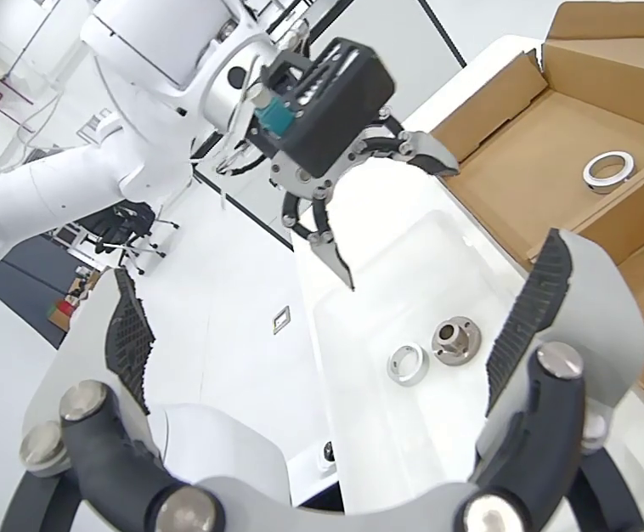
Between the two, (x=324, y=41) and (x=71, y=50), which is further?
(x=71, y=50)

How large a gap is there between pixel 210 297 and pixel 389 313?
2635 millimetres

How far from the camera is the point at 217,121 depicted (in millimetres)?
294

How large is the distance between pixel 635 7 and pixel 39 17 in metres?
6.726

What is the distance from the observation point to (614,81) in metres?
0.435

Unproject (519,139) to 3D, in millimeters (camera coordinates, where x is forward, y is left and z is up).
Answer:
(551, -272, 176)

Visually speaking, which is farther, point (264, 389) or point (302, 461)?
point (264, 389)

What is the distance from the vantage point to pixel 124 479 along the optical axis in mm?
66

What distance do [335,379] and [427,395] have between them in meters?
0.150

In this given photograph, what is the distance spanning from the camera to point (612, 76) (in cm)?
43.4

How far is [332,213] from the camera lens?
855 millimetres

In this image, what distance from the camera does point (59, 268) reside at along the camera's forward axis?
13.407 ft

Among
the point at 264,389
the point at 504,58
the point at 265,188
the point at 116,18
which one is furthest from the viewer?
the point at 264,389

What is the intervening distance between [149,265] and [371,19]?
4287 mm

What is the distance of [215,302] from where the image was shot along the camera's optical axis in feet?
9.463

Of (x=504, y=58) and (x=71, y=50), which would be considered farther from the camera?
(x=71, y=50)

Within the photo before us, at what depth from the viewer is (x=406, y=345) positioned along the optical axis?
0.475 m

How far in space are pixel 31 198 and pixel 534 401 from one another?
1.792 ft

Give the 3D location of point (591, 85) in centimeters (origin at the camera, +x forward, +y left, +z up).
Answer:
(47.7, -33.5, 22.6)

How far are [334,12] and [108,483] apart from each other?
42.14 inches

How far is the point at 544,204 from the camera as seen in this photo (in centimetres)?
45.9

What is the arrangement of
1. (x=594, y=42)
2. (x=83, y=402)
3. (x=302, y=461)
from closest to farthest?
(x=83, y=402) → (x=594, y=42) → (x=302, y=461)

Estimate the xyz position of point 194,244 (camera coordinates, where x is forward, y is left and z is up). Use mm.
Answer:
(4023, 1270, 199)
